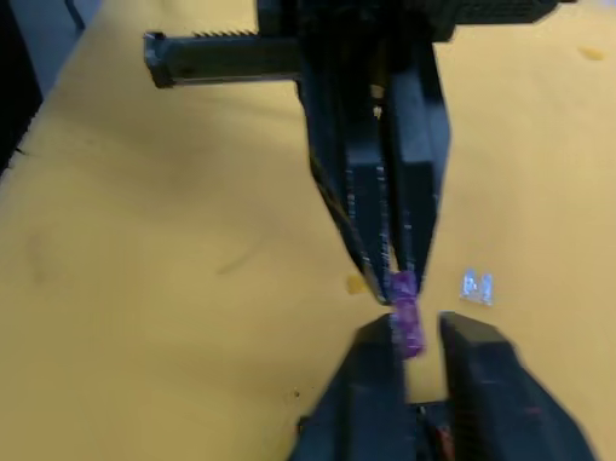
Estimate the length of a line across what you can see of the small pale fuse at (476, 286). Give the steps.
True size: about 1.8 cm
Opposite edges: (461, 282), (492, 290)
Apparent size = sqrt((492 - 461)^2 + (290 - 282)^2) = 32 px
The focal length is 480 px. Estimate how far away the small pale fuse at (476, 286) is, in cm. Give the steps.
Depth = focal length * true size / apparent size = 480 * 1.8 / 32 = 27.0 cm
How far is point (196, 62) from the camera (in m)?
0.142
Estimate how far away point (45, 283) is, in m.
0.220
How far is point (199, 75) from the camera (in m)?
0.146
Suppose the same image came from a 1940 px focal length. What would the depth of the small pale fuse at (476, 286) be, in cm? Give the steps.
Depth = focal length * true size / apparent size = 1940 * 1.8 / 32 = 109.1 cm
